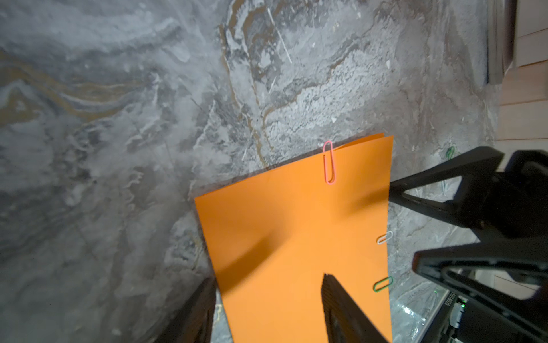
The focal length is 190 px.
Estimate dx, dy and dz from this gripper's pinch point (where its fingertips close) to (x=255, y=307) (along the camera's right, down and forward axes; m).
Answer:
(-0.008, 0.021, 0.016)

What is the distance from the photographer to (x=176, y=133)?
81 millimetres

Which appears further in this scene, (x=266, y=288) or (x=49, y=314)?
(x=266, y=288)

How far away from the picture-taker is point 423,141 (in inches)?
7.94

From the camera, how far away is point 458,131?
251 mm

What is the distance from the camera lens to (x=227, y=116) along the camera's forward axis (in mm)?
91

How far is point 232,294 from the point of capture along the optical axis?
102 millimetres

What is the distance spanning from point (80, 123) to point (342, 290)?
0.114 meters

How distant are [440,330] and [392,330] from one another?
0.482 ft

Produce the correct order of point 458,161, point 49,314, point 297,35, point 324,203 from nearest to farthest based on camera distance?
point 49,314 < point 297,35 < point 324,203 < point 458,161

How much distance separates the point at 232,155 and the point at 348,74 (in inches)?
3.86

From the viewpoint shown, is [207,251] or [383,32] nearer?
[207,251]

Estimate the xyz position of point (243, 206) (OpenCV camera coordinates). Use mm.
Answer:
(-13, 15, 99)

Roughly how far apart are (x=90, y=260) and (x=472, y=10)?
40.7 centimetres

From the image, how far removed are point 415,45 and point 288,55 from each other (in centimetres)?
14.7

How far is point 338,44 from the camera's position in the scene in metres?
0.124

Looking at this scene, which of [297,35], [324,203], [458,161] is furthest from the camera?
[458,161]

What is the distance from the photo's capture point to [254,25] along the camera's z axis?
9.3 centimetres

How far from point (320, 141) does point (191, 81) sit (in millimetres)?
81

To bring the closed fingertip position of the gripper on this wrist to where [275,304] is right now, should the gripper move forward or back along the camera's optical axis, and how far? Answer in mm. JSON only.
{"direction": "forward", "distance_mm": 22}

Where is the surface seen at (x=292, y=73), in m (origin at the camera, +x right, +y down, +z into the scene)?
(0.013, -0.053, 0.108)

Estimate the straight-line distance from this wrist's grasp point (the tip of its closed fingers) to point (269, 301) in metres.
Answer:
0.028

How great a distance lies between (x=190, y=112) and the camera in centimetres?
8.3

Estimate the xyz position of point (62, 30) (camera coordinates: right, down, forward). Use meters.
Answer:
(-0.066, -0.043, 0.061)

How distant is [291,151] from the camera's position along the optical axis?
4.47 inches

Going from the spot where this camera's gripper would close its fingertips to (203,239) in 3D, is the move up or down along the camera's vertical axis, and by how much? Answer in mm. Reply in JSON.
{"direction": "up", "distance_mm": 22}

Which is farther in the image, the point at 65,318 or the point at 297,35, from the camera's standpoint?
the point at 297,35
